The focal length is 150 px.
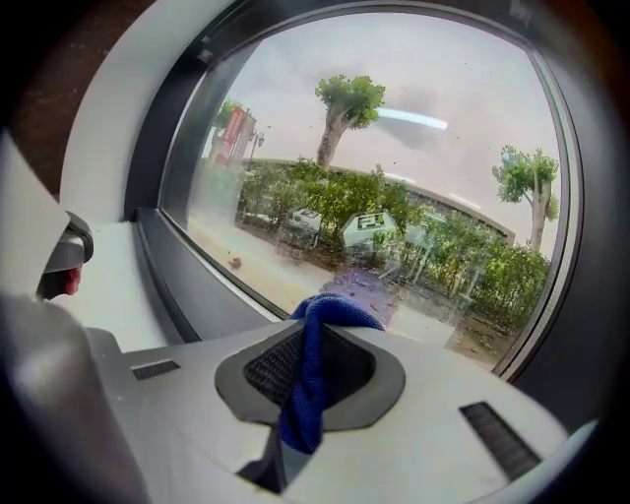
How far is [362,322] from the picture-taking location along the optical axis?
93 millimetres

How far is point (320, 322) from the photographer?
9.6 cm

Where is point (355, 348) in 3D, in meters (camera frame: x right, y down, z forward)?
(0.020, 0.050, 0.065)

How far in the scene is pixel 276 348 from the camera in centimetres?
6.4

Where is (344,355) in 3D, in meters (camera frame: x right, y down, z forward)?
(0.016, 0.061, 0.073)

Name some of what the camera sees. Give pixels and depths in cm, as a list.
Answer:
- cloth [313, 374]: 9.0 cm

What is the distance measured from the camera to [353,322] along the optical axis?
94 millimetres

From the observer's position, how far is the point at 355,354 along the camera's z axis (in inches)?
2.53

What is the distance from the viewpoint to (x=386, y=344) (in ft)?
0.197

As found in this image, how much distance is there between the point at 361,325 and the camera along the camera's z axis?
93 millimetres

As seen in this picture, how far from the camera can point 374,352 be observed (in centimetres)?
5.3

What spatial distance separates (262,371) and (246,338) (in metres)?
0.020

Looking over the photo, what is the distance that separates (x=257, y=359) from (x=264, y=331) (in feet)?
0.092
